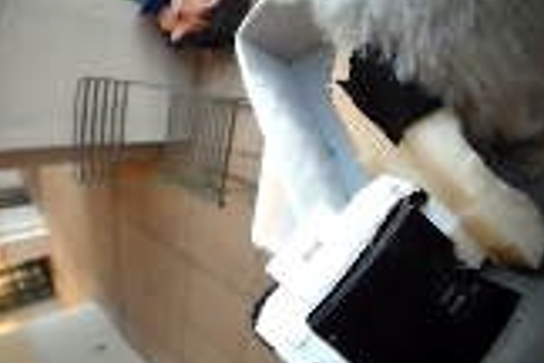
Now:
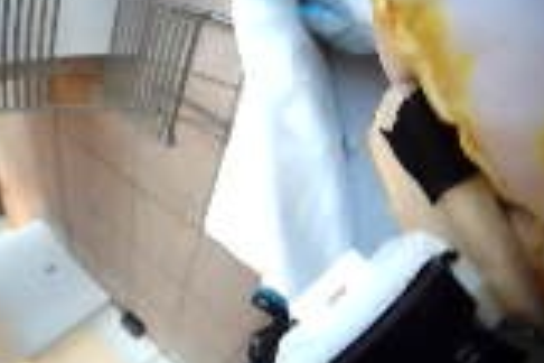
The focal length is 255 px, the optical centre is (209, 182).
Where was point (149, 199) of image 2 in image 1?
[202, 273]
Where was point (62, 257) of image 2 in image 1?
[113, 337]
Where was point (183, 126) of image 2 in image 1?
[228, 198]
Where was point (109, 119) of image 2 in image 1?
[164, 199]
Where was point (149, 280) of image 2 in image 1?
[201, 357]
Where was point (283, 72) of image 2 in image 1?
[274, 105]
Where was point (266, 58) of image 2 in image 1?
[264, 100]
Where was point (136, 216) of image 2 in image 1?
[189, 291]
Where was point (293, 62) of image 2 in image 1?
[279, 102]
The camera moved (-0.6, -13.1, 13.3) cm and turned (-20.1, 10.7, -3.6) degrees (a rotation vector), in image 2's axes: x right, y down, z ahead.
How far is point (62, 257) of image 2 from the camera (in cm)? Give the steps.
Match in image 1: (113, 337)
Lens distortion: too large to triangulate
Estimated depth ≈ 336.4 cm
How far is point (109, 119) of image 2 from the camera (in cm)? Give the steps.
Match in image 1: (164, 199)
Lens distortion: too large to triangulate
Estimated depth ≈ 174.2 cm
